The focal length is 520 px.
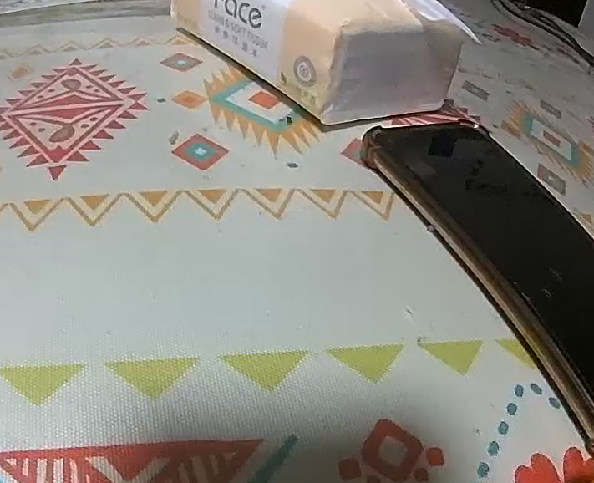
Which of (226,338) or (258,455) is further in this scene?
(226,338)

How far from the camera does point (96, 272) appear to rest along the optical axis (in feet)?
0.49

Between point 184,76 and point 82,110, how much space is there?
0.06 metres

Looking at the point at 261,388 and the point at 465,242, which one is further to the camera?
the point at 465,242

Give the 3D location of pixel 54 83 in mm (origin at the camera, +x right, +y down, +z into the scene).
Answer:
(-116, -86, 234)

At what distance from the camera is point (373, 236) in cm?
18.6

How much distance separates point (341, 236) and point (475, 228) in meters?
0.05

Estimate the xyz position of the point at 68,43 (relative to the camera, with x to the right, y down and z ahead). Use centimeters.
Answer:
(-12.7, -12.7, 27.4)

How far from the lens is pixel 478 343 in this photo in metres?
0.16

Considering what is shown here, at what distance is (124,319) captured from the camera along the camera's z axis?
0.456 feet

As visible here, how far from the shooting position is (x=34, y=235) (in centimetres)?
15.6

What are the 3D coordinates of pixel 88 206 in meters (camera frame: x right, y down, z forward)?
(-0.072, -0.014, 0.170)

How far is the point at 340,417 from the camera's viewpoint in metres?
0.13

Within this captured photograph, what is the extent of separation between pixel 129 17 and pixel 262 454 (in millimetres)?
300

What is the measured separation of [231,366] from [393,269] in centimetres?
7.0

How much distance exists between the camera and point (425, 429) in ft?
0.44

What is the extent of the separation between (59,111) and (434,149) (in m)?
0.17

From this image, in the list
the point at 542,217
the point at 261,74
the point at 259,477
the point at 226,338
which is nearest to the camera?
the point at 259,477

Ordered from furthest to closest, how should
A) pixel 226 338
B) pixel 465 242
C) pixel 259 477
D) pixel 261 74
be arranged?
pixel 261 74 → pixel 465 242 → pixel 226 338 → pixel 259 477

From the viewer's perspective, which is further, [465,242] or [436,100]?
[436,100]

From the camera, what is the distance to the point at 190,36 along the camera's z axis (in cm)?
29.5

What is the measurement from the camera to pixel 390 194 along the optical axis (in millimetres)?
207

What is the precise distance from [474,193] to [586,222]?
0.282ft
